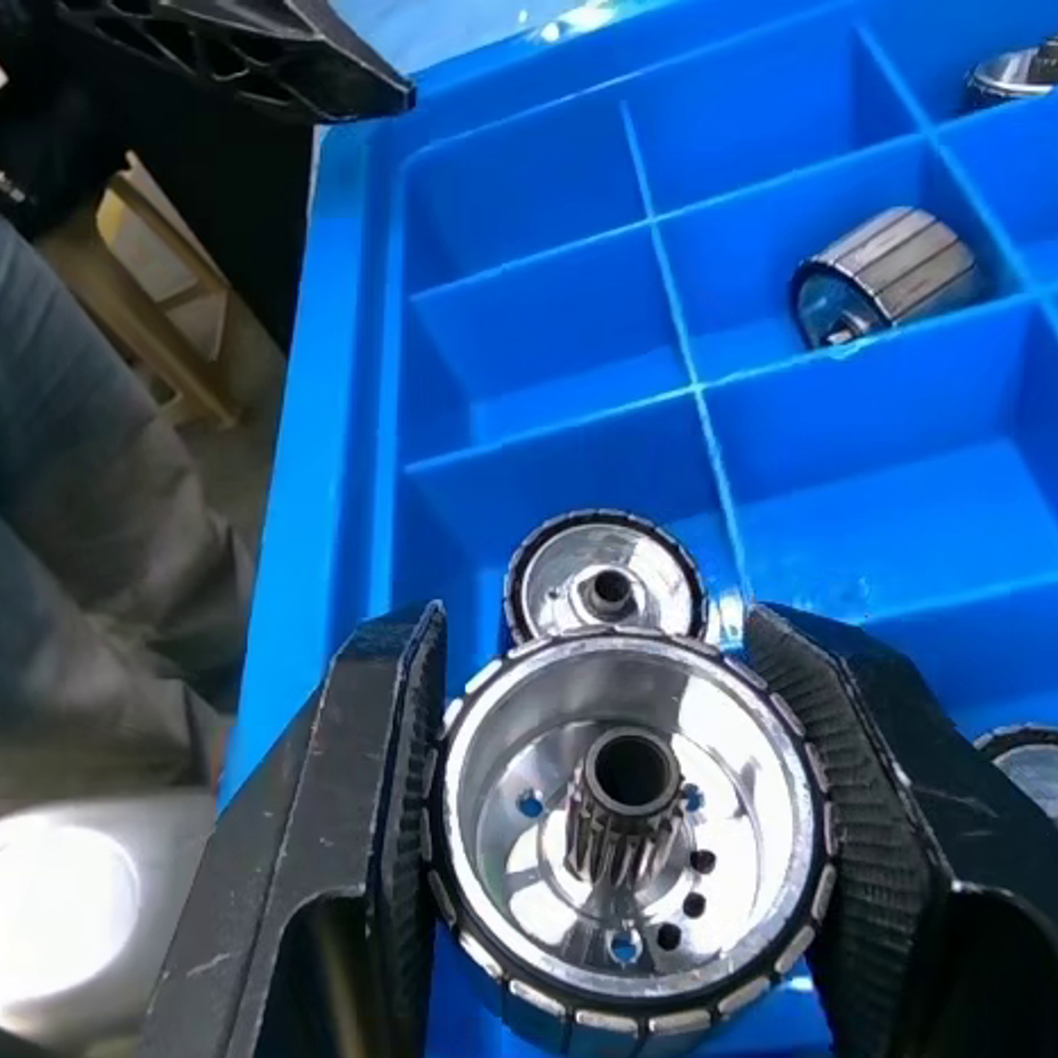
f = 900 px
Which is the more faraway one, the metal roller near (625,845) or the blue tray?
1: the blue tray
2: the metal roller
1: the blue tray
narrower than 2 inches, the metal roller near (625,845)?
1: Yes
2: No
1: Yes
